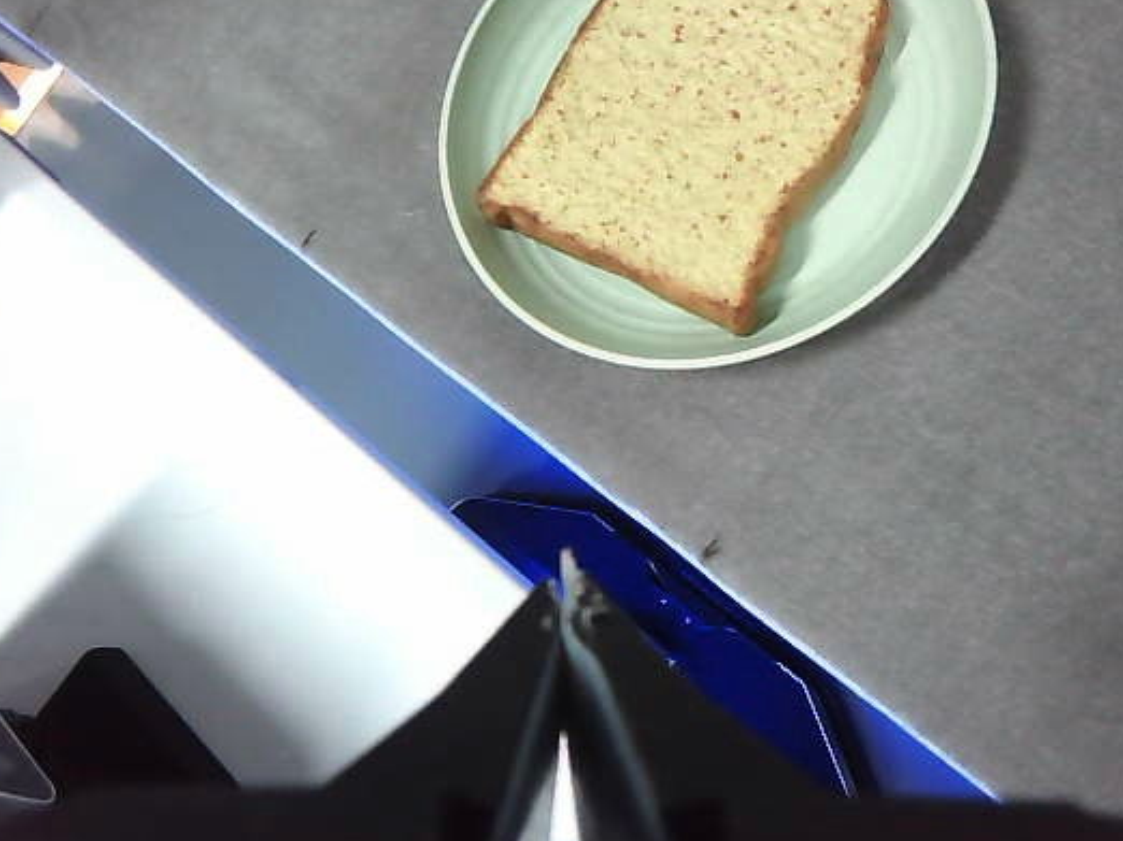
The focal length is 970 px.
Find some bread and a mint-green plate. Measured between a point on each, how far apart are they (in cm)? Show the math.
Bread: at (706, 95), depth: about 35.2 cm
Mint-green plate: at (898, 192), depth: about 33.9 cm
Gap across the image: about 7.5 cm
Depth gap = 35.2 - 33.9 = 1.3 cm
Straight-line distance = sqrt(gap across the image^2 + depth gap^2) = sqrt(7.5^2 + 1.3^2) = 7.6 cm
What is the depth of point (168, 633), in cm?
39.4
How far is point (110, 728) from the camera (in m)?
0.377
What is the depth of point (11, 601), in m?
0.422
